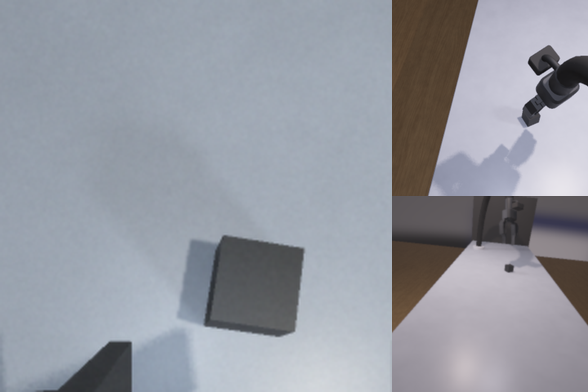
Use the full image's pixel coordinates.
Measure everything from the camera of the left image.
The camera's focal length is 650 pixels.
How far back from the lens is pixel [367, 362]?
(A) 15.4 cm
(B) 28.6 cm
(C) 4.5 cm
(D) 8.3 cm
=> (B)
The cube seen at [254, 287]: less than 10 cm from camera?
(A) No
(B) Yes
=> (A)
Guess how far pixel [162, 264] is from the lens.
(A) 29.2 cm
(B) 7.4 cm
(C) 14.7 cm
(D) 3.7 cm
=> (A)
